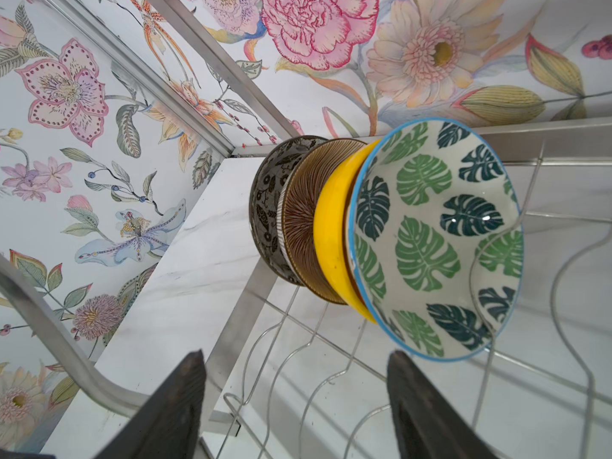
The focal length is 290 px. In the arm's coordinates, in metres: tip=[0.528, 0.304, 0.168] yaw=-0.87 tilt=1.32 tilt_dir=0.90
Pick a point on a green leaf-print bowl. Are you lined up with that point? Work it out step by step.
Green leaf-print bowl: at (432, 204)
Spot straight below the gripper: (440, 441)
Offset right in the image: about 0.054 m (measured parallel to the ground, though from here the point appears left of the landing spot)
Offset up in the image: about 0.112 m
Image right, in the arm's axes = (cos(yaw), sin(yaw)) = (cos(-0.87), sin(-0.87)) = (0.645, -0.764)
Image up, in the arm's axes = (-sin(yaw), cos(yaw)) = (0.764, 0.645)
Move = offset right * image right + offset up * image up = 0.054 * (0.645, -0.764) + 0.112 * (0.764, 0.645) = (0.120, 0.031) m
Goal = tip + move = (0.528, 0.304) + (0.120, 0.031) = (0.648, 0.335) m
Length of the move = sqrt(0.120^2 + 0.031^2) = 0.124 m
Lined up (within 0.02 m)? 0.124 >= 0.02, so no
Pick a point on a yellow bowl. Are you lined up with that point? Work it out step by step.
Yellow bowl: at (335, 195)
Spot straight below the gripper: (440, 441)
Offset right in the image: about 0.015 m (measured parallel to the ground, though from here the point appears left of the landing spot)
Offset up in the image: about 0.084 m
Image right, in the arm's axes = (cos(yaw), sin(yaw)) = (cos(-0.87), sin(-0.87)) = (0.645, -0.764)
Image up, in the arm's axes = (-sin(yaw), cos(yaw)) = (0.764, 0.645)
Move = offset right * image right + offset up * image up = 0.015 * (0.645, -0.764) + 0.084 * (0.764, 0.645) = (0.074, 0.043) m
Goal = tip + move = (0.528, 0.304) + (0.074, 0.043) = (0.602, 0.347) m
Length of the move = sqrt(0.074^2 + 0.043^2) = 0.086 m
Lined up (within 0.02 m)? 0.086 >= 0.02, so no
